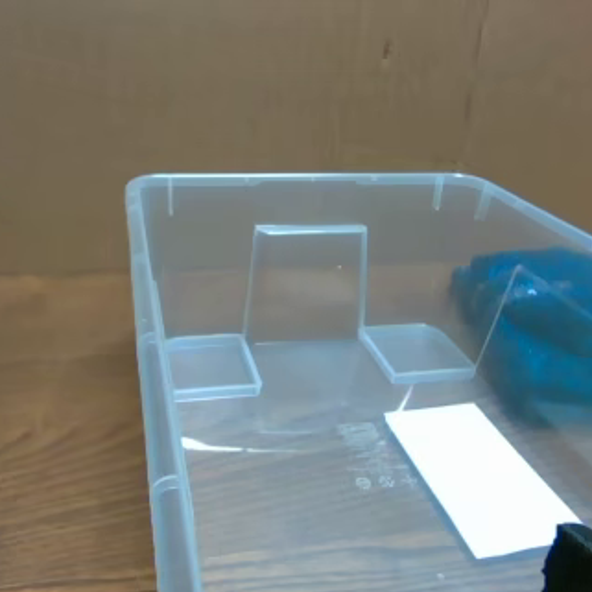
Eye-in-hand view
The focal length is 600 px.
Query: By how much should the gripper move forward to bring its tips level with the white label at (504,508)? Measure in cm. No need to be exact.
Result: around 19 cm
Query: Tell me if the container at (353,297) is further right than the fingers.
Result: yes
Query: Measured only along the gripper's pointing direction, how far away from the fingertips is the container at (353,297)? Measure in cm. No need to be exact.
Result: around 38 cm
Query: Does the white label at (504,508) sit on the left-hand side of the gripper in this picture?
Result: no
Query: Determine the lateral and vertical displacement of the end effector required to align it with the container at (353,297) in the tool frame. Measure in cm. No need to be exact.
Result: right 8 cm, down 12 cm
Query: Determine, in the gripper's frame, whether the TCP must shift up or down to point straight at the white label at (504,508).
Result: down
